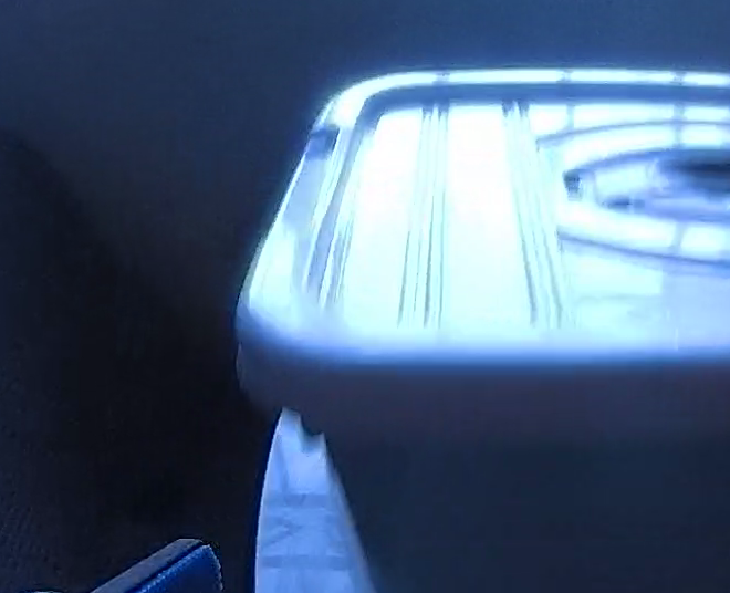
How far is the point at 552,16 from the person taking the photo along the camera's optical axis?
0.753 m

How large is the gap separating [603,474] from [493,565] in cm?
5.4

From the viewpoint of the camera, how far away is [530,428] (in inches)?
7.88

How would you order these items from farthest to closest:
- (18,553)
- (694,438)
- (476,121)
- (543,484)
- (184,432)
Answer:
1. (184,432)
2. (18,553)
3. (476,121)
4. (543,484)
5. (694,438)

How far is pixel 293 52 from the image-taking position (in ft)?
2.617

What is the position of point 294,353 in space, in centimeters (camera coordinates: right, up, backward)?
(-1.8, -1.4, -21.3)

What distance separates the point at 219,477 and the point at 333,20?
1.603 feet

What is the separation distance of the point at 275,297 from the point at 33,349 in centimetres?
56.5

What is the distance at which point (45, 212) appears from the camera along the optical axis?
76.7cm

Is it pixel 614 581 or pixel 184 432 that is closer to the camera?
pixel 614 581

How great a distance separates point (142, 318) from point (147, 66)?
0.852 ft

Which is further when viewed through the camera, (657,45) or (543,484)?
(657,45)

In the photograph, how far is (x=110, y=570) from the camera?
0.723 metres

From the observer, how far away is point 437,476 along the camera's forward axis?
22.9cm

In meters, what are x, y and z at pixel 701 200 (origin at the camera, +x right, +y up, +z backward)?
(0.117, 0.035, -0.273)

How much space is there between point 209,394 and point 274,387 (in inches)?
28.77

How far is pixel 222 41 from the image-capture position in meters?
0.797

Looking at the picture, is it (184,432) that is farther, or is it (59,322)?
(184,432)

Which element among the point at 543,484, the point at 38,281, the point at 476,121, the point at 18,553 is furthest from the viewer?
the point at 38,281

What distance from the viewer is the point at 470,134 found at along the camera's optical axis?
334 mm

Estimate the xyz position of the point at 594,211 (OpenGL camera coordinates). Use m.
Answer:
(0.076, 0.029, -0.271)

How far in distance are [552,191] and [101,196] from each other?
70.3 centimetres

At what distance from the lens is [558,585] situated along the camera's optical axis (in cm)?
25.4
